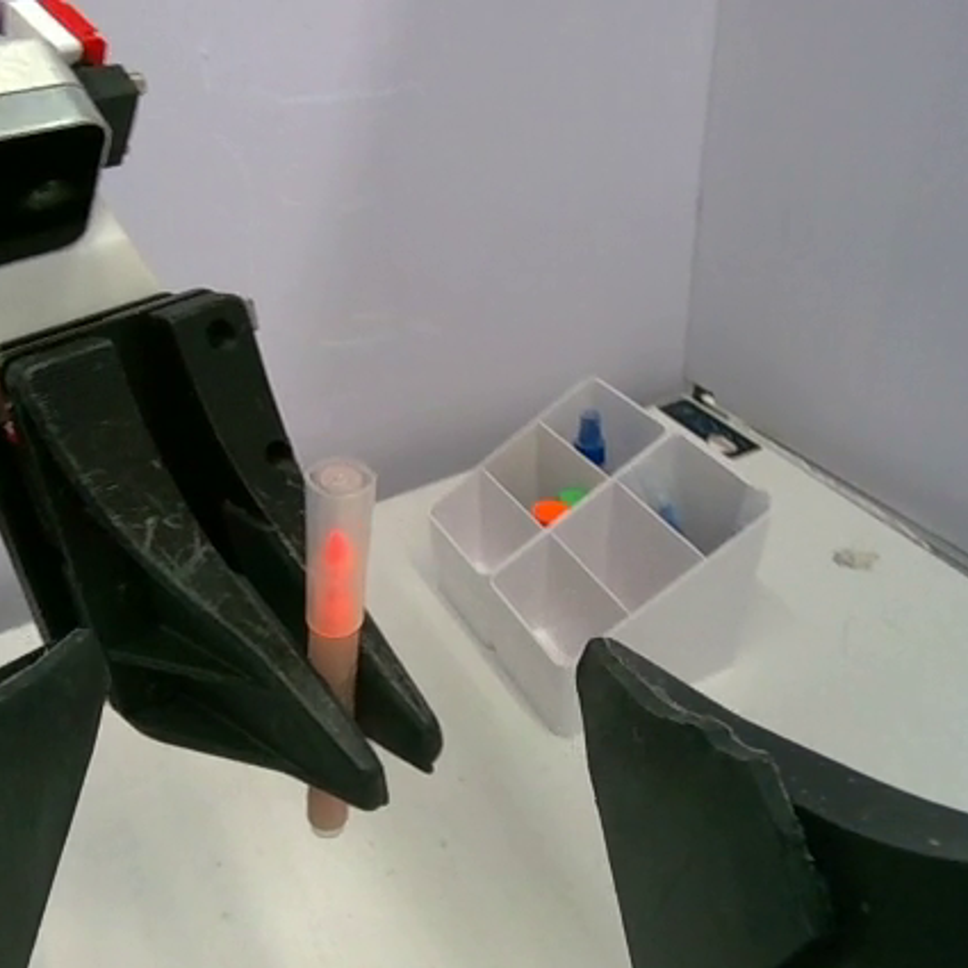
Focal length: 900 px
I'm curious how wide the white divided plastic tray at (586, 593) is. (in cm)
19.4 cm

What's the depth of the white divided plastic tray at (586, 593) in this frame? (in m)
0.570 m

